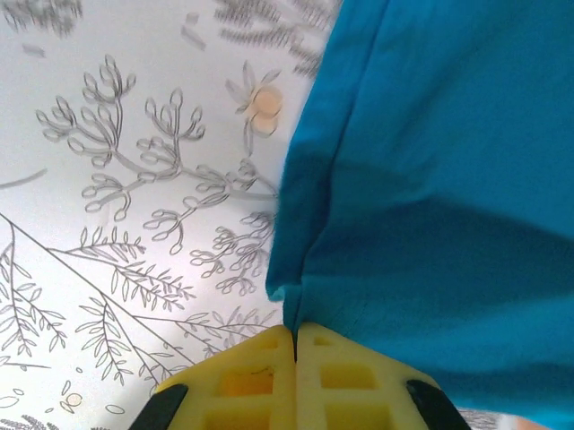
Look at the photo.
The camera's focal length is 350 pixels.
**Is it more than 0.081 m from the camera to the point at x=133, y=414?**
Yes

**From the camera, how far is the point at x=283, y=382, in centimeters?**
6.4

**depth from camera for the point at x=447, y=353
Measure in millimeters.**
170

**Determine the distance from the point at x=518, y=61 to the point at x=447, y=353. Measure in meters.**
0.137

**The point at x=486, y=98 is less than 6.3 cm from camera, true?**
No

